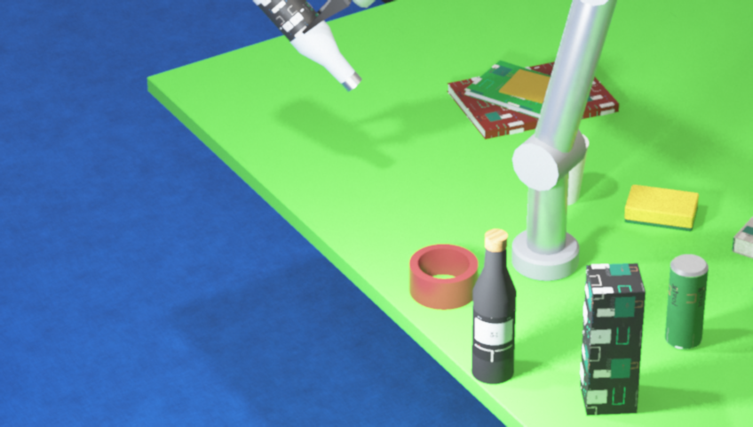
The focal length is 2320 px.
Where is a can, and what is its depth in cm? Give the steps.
Position in the image: (686, 302)
Edge pixels: (682, 349), (690, 255)
Apparent span = sqrt((690 - 682)^2 + (349 - 255)^2) = 94 px
Physical span: about 13.9 cm
Distance from the camera = focal length * physical span / apparent span = 2320 * 13.9 / 94 = 343.1 cm
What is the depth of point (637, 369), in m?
3.128
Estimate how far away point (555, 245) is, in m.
3.420
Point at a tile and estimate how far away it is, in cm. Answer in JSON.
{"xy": [527, 86], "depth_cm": 384.4}
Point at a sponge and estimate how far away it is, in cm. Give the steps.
Position in the image: (661, 208)
Edge pixels: (626, 203), (696, 212)
Apparent span = sqrt((696 - 626)^2 + (212 - 203)^2) = 71 px
Physical span: about 10.7 cm
Distance from the camera = focal length * physical span / apparent span = 2320 * 10.7 / 71 = 349.6 cm
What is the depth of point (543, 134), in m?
3.314
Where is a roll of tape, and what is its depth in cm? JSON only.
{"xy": [442, 288], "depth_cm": 335.1}
